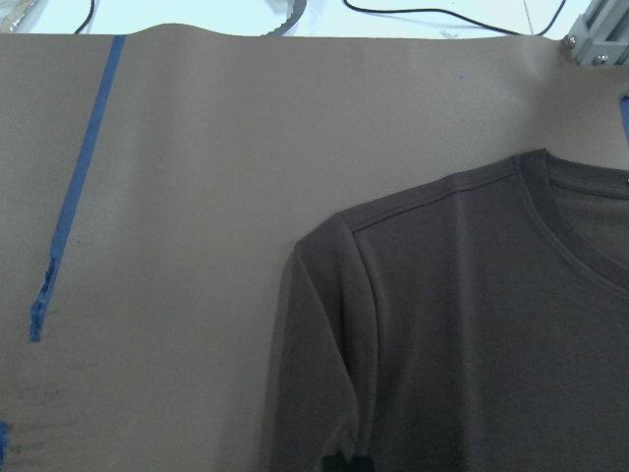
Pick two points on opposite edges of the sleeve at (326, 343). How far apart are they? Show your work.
Actual span ≈ 5.6 cm
Endpoints: (283, 342), (376, 346)
Apparent span = √((376 - 283)² + (346 - 342)²) = 93 px
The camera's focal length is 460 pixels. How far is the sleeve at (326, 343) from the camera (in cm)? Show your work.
Depth = focal length · actual span / apparent span = 460 · 5.6 / 93 = 27.7 cm
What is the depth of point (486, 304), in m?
0.284
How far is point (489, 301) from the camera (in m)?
0.285
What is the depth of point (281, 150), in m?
0.334
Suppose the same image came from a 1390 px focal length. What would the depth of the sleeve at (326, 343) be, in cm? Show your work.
Depth = focal length · actual span / apparent span = 1390 · 5.6 / 93 = 83.7 cm
